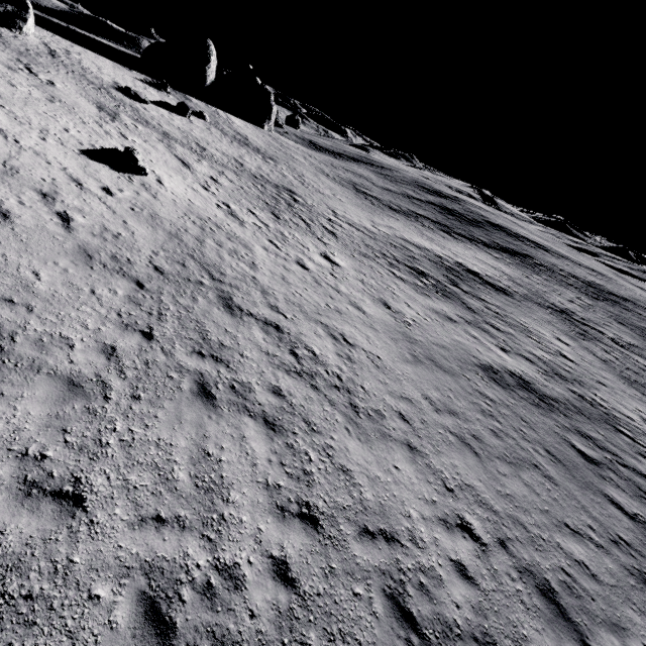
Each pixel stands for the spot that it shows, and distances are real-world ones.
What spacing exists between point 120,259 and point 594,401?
74.6ft

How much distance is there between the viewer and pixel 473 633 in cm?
610

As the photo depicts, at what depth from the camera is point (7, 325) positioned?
6707mm

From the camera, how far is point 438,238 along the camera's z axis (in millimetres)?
39906

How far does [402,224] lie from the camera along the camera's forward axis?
39406mm

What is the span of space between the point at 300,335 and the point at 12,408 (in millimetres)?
7541

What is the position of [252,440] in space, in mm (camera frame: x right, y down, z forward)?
(-1598, 2678, 7355)

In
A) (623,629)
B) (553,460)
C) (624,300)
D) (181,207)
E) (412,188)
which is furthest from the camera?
(412,188)

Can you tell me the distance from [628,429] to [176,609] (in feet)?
67.0

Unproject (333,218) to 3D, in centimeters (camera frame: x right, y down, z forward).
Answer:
(94, -929, 2872)

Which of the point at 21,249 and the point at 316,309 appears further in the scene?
the point at 316,309

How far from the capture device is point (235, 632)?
475cm

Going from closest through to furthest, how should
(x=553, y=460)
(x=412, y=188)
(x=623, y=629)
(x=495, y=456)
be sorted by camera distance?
(x=623, y=629)
(x=495, y=456)
(x=553, y=460)
(x=412, y=188)

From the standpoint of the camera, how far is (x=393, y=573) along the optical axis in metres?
6.34

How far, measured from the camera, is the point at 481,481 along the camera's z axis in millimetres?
9430

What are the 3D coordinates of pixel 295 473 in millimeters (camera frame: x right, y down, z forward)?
(-615, 3345, 7160)

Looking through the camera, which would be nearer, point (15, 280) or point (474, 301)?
point (15, 280)

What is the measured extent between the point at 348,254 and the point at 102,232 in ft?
47.4

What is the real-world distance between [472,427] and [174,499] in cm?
979

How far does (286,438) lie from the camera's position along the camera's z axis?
25.6ft

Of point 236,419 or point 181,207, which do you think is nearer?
point 236,419

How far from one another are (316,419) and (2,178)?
1251 cm

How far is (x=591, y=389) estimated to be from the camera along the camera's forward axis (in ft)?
60.3
